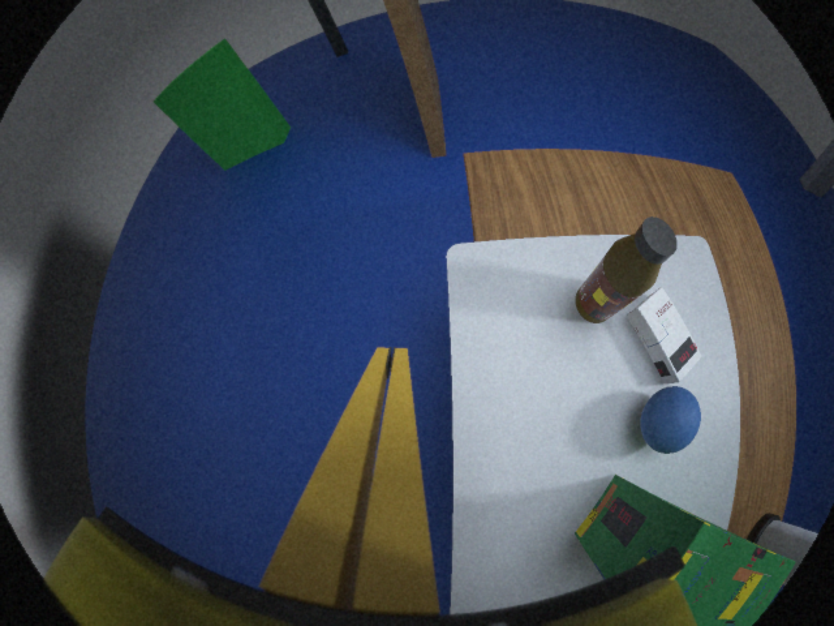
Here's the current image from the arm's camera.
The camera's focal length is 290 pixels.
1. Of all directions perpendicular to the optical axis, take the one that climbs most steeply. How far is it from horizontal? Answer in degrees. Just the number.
21
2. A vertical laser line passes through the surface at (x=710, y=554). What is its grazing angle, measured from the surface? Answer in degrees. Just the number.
90
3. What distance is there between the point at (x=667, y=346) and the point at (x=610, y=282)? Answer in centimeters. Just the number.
11.7
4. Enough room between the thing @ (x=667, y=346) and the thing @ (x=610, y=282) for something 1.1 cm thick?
yep
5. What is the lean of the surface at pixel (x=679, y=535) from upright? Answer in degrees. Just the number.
0
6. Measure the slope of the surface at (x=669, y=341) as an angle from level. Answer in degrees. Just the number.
0
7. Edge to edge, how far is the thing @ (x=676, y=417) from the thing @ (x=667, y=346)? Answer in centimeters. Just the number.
0.6
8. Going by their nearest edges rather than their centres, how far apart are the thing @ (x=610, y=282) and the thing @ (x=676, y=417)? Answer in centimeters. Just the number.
9.1
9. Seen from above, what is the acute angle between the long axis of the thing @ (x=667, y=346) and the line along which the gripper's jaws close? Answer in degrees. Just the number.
62
